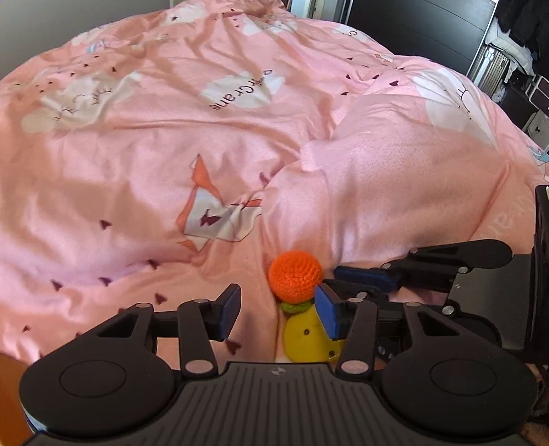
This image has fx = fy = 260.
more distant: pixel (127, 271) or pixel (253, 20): pixel (253, 20)
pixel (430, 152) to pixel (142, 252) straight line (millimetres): 272
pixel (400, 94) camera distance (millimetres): 260
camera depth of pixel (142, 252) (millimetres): 221
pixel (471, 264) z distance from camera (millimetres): 145
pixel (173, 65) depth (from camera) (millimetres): 432
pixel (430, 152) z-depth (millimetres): 196
